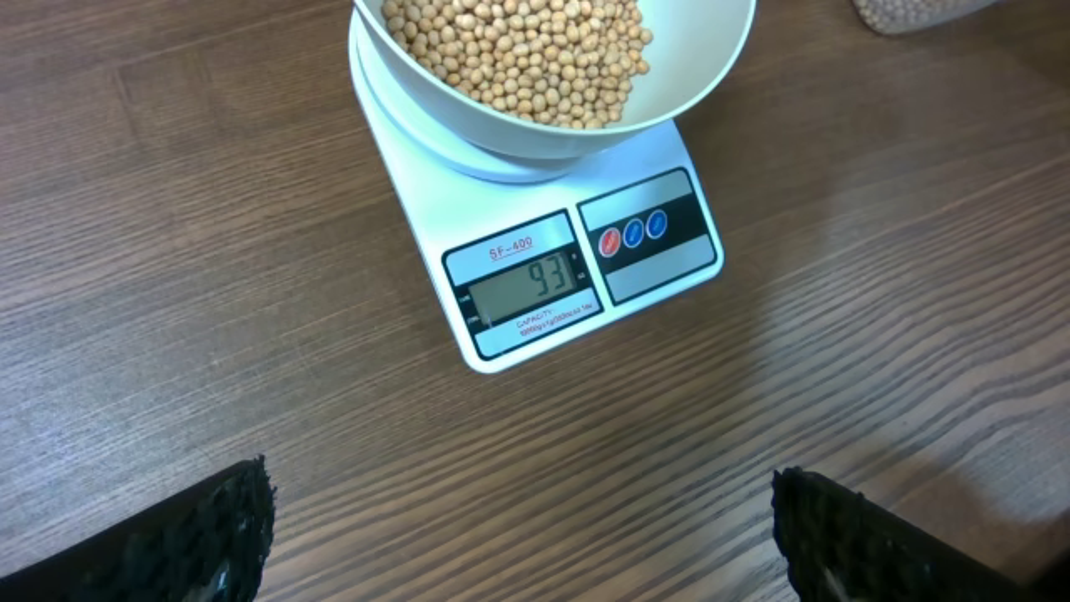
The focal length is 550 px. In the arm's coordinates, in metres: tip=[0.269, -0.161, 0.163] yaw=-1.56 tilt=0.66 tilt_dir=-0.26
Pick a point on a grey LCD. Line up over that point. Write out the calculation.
Grey LCD: pixel (534, 286)
Where the gripper would land: (460, 434)
Offset right in the image ~ 0.033 m
Offset up in the image ~ 0.071 m
Image right, in the arm's axes = (cos(yaw), sin(yaw)) = (cos(-1.56), sin(-1.56)) = (0.011, -1.000)
Image up, in the arm's axes = (-sin(yaw), cos(yaw)) = (1.000, 0.011)
Move = offset right * image right + offset up * image up = 0.033 * (0.011, -1.000) + 0.071 * (1.000, 0.011) = (0.071, -0.032) m
Goal = tip + move = (0.269, -0.161) + (0.071, -0.032) = (0.340, -0.193) m
Distance to move = sqrt(0.071**2 + (-0.032)**2) = 0.078 m
Lined up before the move (within 0.02 m)? 0.078 >= 0.02, so no
